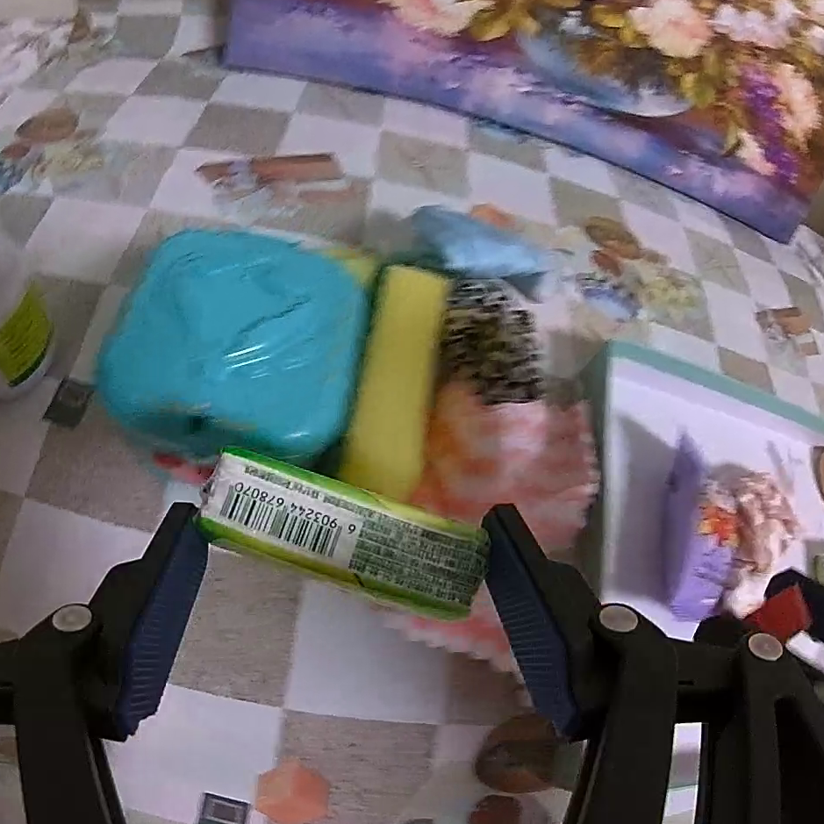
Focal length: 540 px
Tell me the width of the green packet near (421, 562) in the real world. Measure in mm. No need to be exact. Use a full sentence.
To fit around the green packet near (421, 562), the fingers should spread 20mm.

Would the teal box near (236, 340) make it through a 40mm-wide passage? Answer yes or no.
no

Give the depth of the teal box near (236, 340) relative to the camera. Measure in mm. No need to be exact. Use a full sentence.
The teal box near (236, 340) sits 165mm from the camera.

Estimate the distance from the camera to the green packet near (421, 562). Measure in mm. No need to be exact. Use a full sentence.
From the lens, the green packet near (421, 562) is about 107mm away.

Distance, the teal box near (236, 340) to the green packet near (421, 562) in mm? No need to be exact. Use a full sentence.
The straight-line distance between the teal box near (236, 340) and the green packet near (421, 562) is 91mm.

